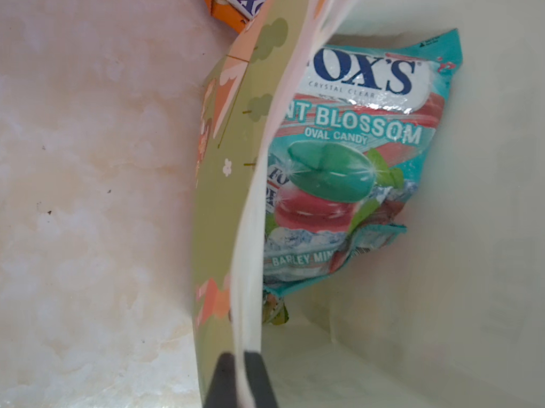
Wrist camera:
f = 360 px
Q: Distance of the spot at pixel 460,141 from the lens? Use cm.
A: About 20.4 cm.
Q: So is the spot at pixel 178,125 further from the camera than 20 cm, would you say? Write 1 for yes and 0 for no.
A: 1
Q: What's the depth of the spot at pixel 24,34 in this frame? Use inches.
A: About 10.2 in.
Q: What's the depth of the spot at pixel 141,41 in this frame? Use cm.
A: About 29.4 cm.
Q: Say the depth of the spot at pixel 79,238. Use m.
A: About 0.274 m.
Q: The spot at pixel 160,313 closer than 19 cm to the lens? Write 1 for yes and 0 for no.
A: 0
